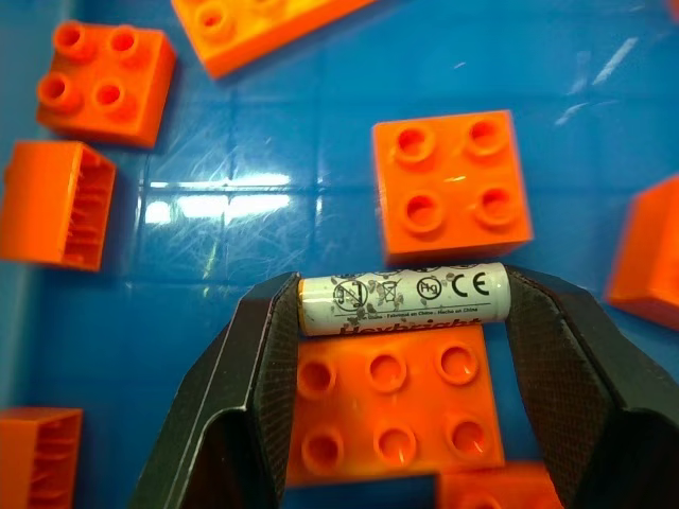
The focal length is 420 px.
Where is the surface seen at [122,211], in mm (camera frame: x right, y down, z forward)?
(-60, -12, 117)

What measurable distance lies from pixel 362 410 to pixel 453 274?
0.125 feet

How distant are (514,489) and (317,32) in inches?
5.17

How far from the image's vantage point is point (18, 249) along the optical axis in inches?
3.90

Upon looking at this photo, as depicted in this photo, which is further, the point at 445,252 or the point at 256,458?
the point at 445,252

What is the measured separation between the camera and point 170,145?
0.399ft

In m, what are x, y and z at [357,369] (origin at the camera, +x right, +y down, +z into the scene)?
(0.005, 0.027, 0.096)

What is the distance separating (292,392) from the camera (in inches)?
3.22

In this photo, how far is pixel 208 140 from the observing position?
122 mm

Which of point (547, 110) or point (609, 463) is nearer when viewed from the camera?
point (609, 463)

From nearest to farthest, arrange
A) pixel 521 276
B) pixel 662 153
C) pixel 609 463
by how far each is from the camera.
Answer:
pixel 609 463, pixel 521 276, pixel 662 153

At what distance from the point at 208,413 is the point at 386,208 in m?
0.058

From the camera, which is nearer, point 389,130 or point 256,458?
point 256,458

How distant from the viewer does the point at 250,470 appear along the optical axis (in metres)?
0.065

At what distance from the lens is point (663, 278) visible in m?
0.090

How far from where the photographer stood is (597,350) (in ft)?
0.212

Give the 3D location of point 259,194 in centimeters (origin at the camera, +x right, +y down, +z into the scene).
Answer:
(-2.1, -1.7, 11.8)

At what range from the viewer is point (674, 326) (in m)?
0.100

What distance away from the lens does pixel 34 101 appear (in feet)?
0.399

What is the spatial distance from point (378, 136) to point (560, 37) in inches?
2.84

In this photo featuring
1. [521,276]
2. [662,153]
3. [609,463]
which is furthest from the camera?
[662,153]

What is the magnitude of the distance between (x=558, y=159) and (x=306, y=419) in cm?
9.6

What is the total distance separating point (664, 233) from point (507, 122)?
0.140 ft
